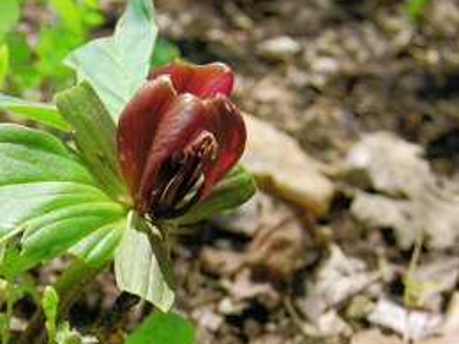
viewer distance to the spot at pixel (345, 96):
66cm.
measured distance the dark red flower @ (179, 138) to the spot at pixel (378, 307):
19cm.
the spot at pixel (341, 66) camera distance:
67cm.
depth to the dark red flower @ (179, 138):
40cm.
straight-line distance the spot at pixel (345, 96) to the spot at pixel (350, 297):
13cm.
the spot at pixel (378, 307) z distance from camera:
56cm.
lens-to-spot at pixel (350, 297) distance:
56cm.
